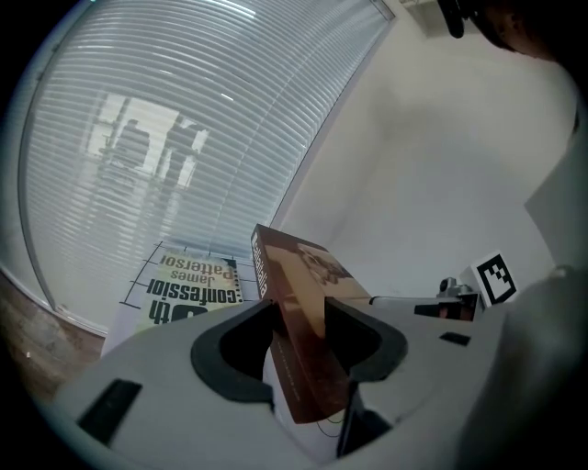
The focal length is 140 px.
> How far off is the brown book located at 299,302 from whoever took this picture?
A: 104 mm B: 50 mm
A
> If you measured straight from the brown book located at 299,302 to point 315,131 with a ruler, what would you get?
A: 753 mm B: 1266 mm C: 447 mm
C
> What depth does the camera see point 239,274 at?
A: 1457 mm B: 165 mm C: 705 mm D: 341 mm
D
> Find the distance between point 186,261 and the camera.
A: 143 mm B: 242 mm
B
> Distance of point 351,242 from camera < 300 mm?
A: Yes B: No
B
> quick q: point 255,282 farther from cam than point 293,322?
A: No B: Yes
B
